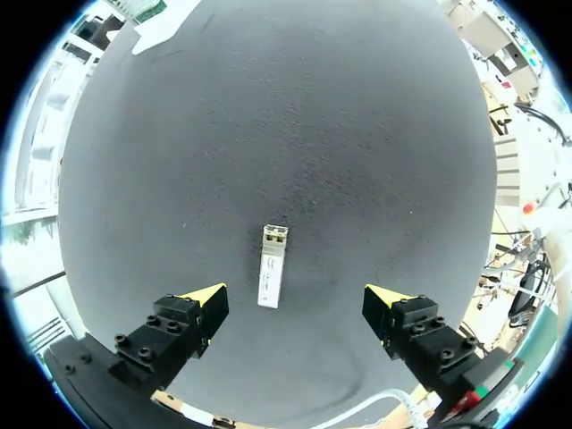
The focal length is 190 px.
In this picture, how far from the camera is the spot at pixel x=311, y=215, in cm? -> 11.9 centimetres
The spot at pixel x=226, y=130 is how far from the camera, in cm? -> 11.5 centimetres
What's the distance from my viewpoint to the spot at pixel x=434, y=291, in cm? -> 12.1 centimetres
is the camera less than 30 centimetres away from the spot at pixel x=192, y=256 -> yes
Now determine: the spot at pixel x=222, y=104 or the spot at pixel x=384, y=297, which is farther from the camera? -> the spot at pixel x=222, y=104
